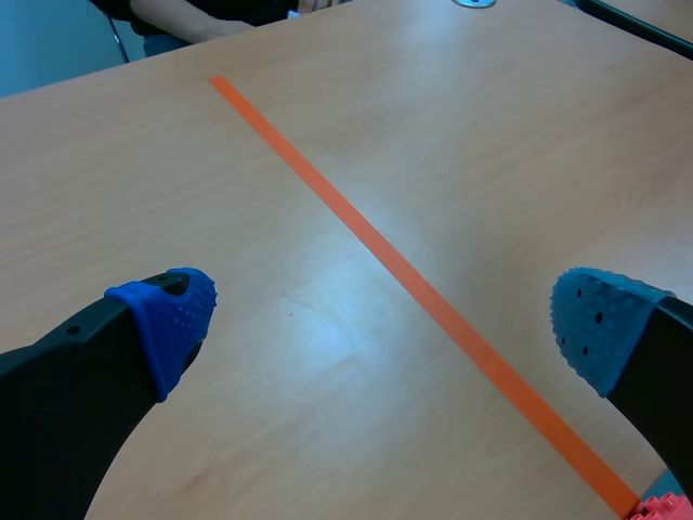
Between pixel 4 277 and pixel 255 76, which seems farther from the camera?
pixel 255 76

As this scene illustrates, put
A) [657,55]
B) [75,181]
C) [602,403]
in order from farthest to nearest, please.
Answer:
[657,55]
[75,181]
[602,403]

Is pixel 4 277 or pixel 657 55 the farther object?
pixel 657 55

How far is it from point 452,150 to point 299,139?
6.58 inches

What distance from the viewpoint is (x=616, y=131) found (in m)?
0.499

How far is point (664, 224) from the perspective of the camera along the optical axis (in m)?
0.412

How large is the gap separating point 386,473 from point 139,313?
235 mm

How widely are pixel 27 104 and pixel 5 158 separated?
9.5 centimetres

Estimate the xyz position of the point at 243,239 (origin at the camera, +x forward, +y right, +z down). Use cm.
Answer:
(38.1, -9.6, -2.5)

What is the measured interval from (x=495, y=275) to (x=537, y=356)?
77 mm

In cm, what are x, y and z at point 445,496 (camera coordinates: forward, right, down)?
(26.6, 6.0, 14.4)

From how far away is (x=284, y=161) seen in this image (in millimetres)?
443

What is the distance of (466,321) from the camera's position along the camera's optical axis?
34.0 centimetres

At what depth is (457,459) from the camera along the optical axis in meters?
0.279

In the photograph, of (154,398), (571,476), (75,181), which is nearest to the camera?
(154,398)

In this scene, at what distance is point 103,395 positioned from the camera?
77 mm

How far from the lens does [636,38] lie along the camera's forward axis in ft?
2.101

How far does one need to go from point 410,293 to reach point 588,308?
26.4 centimetres

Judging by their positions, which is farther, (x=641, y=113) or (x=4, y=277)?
(x=641, y=113)

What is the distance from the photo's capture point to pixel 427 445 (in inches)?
11.15

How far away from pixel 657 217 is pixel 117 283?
50.6 centimetres

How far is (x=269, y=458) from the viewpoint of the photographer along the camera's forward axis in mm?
276

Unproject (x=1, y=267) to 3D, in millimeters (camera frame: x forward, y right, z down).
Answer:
(356, -295, -1)
